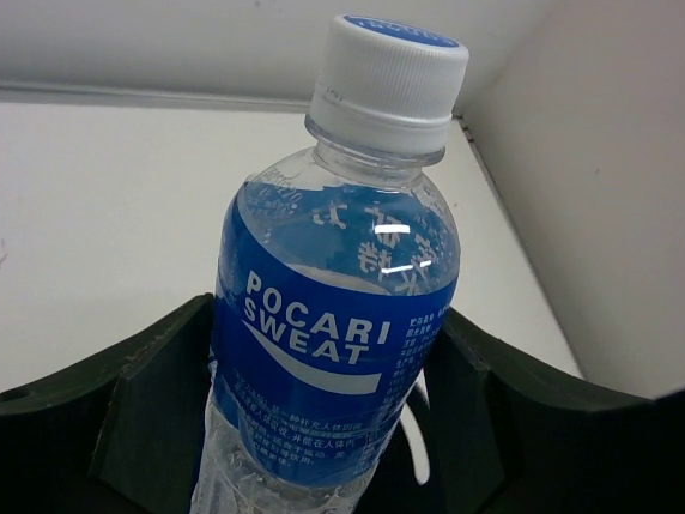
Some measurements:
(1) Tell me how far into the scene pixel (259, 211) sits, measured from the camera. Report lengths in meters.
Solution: About 0.105 meters from the camera.
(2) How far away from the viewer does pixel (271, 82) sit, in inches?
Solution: Close to 29.2 inches.
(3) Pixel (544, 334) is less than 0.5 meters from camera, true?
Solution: No
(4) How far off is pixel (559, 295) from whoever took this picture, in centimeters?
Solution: That's 85.1 centimeters.
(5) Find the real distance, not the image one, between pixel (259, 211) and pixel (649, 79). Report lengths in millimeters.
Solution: Looks like 780 millimeters.
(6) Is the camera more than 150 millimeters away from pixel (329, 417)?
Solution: No
